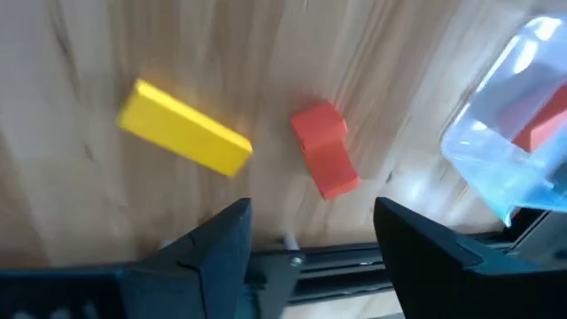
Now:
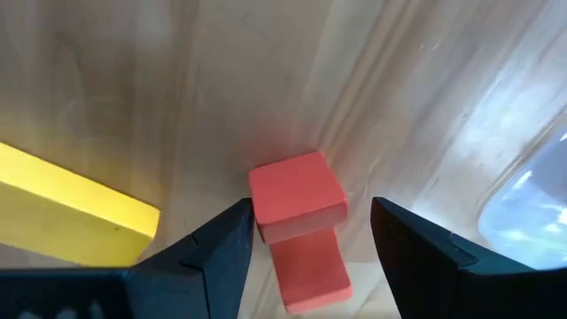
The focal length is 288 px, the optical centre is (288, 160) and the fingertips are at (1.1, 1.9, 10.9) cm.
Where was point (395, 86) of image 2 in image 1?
[378, 61]
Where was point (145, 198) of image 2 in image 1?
[243, 133]
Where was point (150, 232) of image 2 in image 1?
[250, 150]
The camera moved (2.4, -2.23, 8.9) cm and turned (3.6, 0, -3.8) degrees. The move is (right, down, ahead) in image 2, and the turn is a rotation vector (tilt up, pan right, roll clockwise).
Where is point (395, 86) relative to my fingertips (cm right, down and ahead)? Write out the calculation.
Same point in image 1: (378, 61)
Lens distortion: small, but the point shifts too little to triangulate reliably
Depth ≈ 10.7 cm
Right of the camera = (x - centre x) * depth / focal length = (395 - 288) * 10.7 / 288 = 4.0 cm
Down from the camera = (y - centre y) * depth / focal length = (86 - 160) * 10.7 / 288 = -2.7 cm
From the fingertips = (right, down, depth) - fingertips = (4.0, -2.7, 10.7) - (1.1, 1.9, 10.9) = (2.9, -4.6, -0.2) cm
Would the fingertips close on that exact spot? no
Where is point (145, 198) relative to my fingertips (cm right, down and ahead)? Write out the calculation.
Same point in image 1: (243, 133)
Lens distortion: small
With the camera's turn undone = (243, 133) rotated by (-3.6, 0, 3.8) degrees = (244, 148)
Shift in x = 244 - 145 = 99 px
Pixels from centre = 244 - 288 = -44 px
Depth = (focal length * move right - pixels from centre * move ahead) / shift = (288 * 2.4 - (-44) * 8.9) / 99 = (691.2 - (-391.6)) / 99 = 1082.8 / 99 = 10.9 cm
Right of the camera = (x - centre x) * depth / focal length = (145 - 288) * 10.9 / 288 = -5.4 cm
Down from the camera = (y - centre y) * depth / focal length = (198 - 160) * 10.9 / 288 = 1.4 cm
From the fingertips = (right, down, depth) - fingertips = (-5.4, 1.4, 10.9) - (1.1, 1.9, 10.9) = (-6.5, -0.5, 0.0) cm
Would the fingertips close on that exact spot? no
